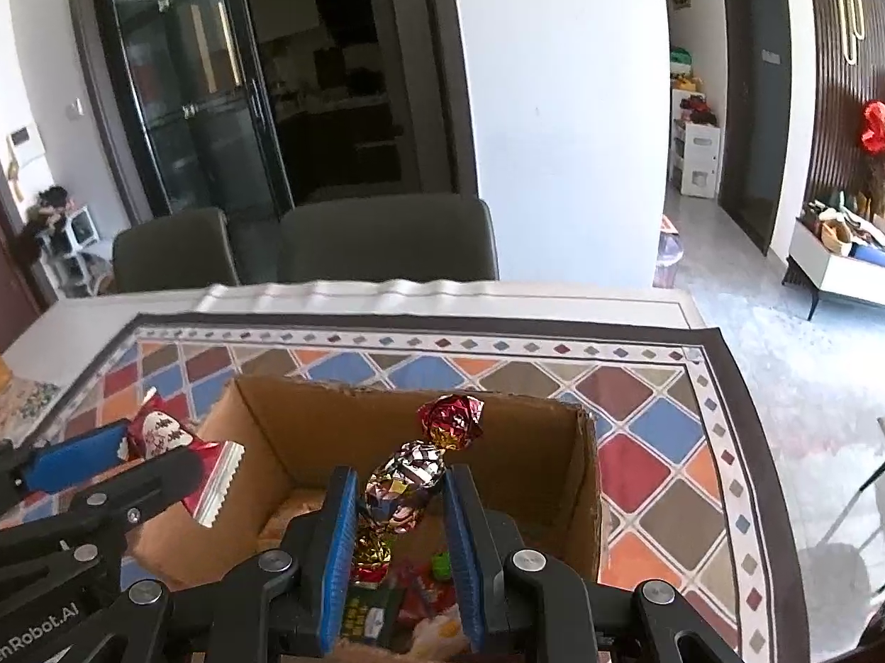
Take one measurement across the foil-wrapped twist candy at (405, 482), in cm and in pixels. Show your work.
Real size ≈ 1.6 cm
Edges: (381, 466), (430, 499)
Size in pixels = √((430 − 381)² + (499 − 466)²) = 59 px
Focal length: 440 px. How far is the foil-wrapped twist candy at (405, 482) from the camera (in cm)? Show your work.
Distance from the camera = focal length × real size / size in pixels = 440 × 1.6 / 59 = 11.9 cm
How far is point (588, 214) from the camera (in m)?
1.224
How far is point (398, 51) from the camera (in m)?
1.237
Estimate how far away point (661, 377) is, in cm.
42.7
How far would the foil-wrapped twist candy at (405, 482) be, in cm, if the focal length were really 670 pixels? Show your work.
Distance from the camera = focal length × real size / size in pixels = 670 × 1.6 / 59 = 18.2 cm
